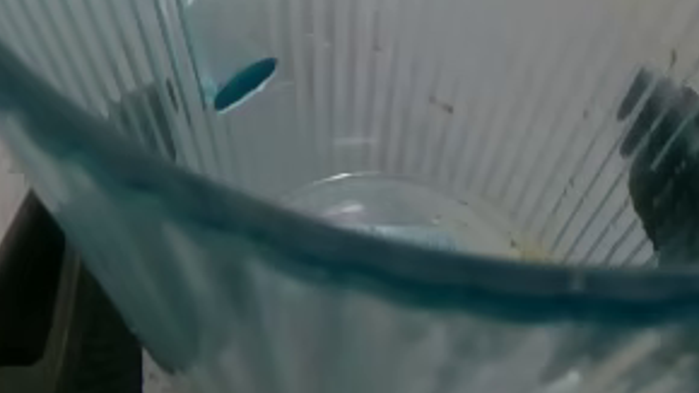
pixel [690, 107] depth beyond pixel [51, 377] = 4 cm.
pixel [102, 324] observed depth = 9 cm.
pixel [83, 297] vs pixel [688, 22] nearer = Pixel [83, 297].
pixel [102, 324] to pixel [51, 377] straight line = 1 cm.
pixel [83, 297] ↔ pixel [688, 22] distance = 9 cm.
